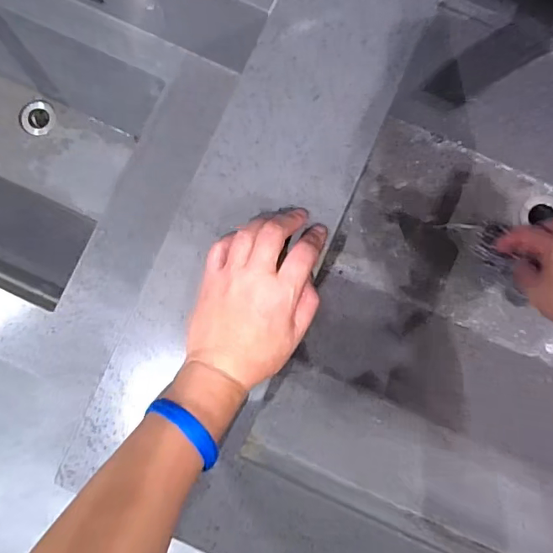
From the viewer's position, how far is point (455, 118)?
22.01 inches

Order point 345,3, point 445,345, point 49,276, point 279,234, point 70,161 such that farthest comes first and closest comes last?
point 70,161, point 49,276, point 445,345, point 345,3, point 279,234

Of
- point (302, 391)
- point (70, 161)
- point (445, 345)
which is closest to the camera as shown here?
point (302, 391)

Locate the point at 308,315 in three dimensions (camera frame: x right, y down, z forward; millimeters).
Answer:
(27, 29, 402)

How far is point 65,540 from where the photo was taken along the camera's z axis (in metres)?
0.270

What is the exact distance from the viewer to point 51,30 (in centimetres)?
61.2

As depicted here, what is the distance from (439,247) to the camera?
0.606 metres

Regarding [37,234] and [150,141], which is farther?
[37,234]

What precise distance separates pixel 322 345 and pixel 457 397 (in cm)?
16.3

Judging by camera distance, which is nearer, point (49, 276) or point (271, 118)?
point (271, 118)

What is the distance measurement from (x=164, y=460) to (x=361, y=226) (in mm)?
389

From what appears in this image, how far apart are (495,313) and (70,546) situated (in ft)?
1.682

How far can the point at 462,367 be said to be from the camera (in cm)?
57.1

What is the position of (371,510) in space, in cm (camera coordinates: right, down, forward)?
(8.8, 20.8, 46.2)

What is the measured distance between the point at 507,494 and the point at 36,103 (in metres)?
0.843

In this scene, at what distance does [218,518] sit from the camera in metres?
0.417

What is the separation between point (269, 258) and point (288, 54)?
0.192m

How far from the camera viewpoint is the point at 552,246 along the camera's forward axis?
44.4cm

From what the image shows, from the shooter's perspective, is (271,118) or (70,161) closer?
(271,118)

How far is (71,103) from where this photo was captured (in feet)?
2.550

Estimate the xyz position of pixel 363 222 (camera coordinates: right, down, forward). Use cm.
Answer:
(11.2, -7.2, 60.8)

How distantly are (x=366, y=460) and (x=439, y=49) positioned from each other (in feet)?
1.386

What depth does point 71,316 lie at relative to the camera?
61.3 centimetres
